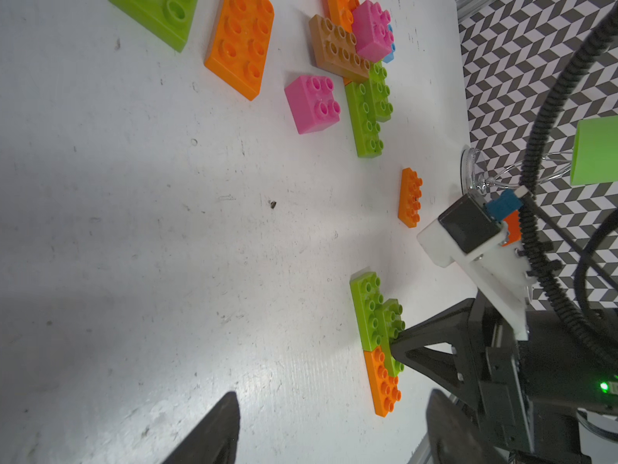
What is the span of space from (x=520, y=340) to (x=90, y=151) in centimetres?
25.1

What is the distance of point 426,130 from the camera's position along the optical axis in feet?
1.32

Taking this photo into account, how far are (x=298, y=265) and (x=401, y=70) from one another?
308 millimetres

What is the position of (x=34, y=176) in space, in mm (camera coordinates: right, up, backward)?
(-105, 20, -107)

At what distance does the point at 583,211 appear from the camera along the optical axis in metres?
0.51

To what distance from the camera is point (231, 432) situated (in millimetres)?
80

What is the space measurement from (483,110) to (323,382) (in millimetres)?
718

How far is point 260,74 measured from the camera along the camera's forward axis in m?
0.17

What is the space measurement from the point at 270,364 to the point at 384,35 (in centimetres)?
27.1

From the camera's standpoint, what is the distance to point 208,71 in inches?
6.44

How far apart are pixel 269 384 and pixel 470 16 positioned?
845mm

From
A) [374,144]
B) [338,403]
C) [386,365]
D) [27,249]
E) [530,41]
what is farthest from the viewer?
[530,41]

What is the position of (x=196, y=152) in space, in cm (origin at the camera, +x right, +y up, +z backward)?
(-6.2, 4.1, -15.2)

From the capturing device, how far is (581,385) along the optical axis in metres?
0.14

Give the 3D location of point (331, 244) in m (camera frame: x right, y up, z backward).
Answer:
(0.021, -0.012, -0.222)

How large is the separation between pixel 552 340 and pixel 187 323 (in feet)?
0.71

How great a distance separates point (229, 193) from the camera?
0.534 ft

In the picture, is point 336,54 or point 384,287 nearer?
point 336,54

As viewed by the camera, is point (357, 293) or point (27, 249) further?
point (357, 293)

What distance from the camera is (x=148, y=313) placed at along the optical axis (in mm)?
126

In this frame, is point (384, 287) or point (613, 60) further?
point (613, 60)

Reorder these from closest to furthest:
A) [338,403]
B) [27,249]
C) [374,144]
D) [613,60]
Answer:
[27,249], [338,403], [374,144], [613,60]

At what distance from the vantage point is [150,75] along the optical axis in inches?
5.55
